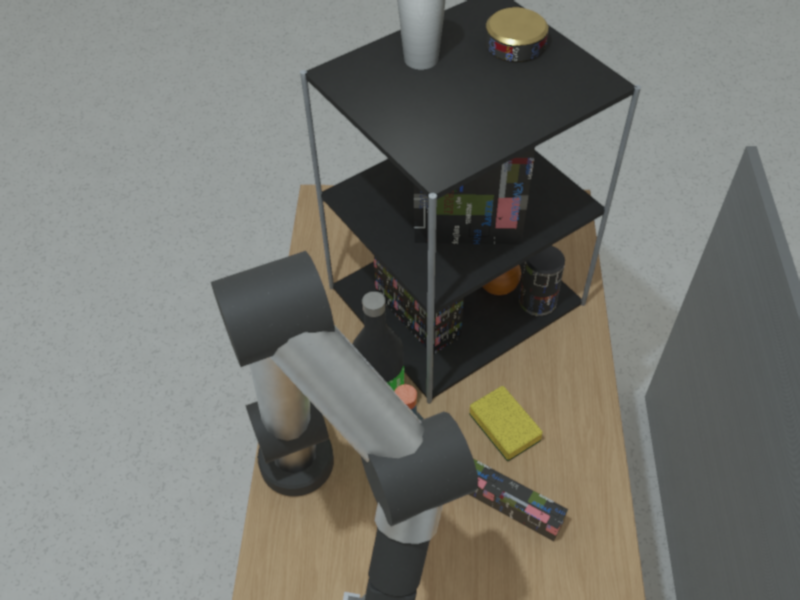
Input: How long would a straight line from the can at (542, 281) to the spot at pixel (638, 515) be?
[A] 0.5m [B] 0.7m [C] 1.0m [D] 0.3m
Output: [C] 1.0m
Input: Depth to the box at (519, 502), please.
[A] 1.2m [B] 2.1m [C] 0.4m [D] 0.7m
Output: [A] 1.2m
Input: Please report the distance between the lens and the can at (542, 281).
[A] 1.4m [B] 0.9m
Output: [A] 1.4m
Input: Give the depth of the sponge at (505, 423) relative to the camera.
[A] 1.3m [B] 0.8m [C] 2.2m [D] 3.8m
Output: [A] 1.3m
Input: Give an estimate of the distance between the spot at pixel (671, 58) and the box at (519, 502).
[A] 2.5m [B] 3.8m [C] 5.8m
Output: [A] 2.5m
Input: Let me know the depth of the spot at pixel (786, 445).
[A] 0.9m [B] 1.4m
Output: [B] 1.4m
